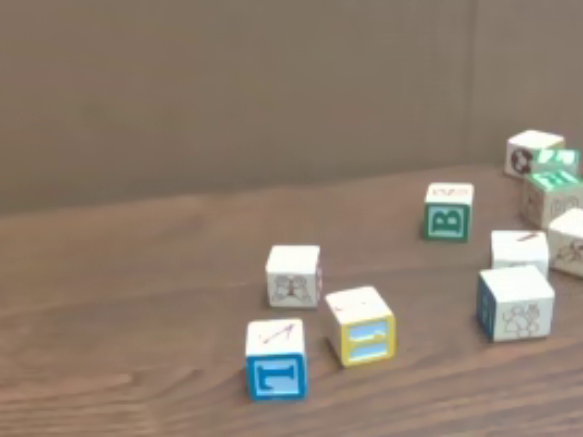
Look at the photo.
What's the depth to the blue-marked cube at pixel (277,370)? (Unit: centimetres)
36.5
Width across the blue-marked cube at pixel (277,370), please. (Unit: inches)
1.2
